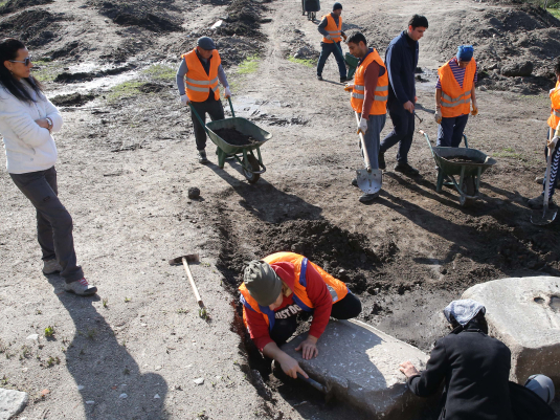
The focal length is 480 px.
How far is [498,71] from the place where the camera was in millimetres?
11019

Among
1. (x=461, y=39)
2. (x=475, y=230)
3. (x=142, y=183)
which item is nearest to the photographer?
(x=475, y=230)

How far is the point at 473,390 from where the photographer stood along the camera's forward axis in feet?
8.30

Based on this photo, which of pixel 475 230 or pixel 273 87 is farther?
pixel 273 87

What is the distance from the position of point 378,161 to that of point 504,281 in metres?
2.61

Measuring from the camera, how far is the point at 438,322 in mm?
4032

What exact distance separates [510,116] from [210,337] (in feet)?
24.8

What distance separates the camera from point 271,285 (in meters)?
2.76

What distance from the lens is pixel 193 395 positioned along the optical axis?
2.99 meters

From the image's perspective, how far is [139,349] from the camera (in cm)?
338

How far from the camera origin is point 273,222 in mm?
5438

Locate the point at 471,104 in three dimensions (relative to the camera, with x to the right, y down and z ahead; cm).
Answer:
(247, -136, 604)

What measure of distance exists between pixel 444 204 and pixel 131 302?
370cm

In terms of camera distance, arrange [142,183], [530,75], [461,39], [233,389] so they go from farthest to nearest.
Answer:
[461,39], [530,75], [142,183], [233,389]

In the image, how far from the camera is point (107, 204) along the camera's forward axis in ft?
18.7

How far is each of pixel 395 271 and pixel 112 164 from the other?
14.5ft

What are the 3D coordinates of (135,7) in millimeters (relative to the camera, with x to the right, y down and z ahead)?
(-5811, -8163, 19780)

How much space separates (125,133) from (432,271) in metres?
5.88

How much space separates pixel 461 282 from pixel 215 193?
10.5 ft

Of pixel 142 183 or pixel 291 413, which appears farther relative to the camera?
pixel 142 183

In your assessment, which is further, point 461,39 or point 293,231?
point 461,39

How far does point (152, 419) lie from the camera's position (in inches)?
111

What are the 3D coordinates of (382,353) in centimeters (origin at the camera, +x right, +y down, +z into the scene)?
(72, 101, 331)
